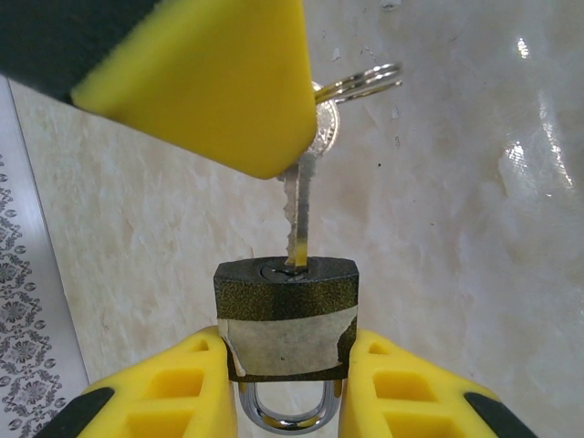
> Suppose a haze effect is added that grows stronger toward the bottom of the picture; which of the dark padlock or the thin metal key located at 297,177 looks hazier?
the dark padlock
> Suppose the photo is turned upside down. Does the dark padlock end up nearer the top than the thin metal key located at 297,177?
yes
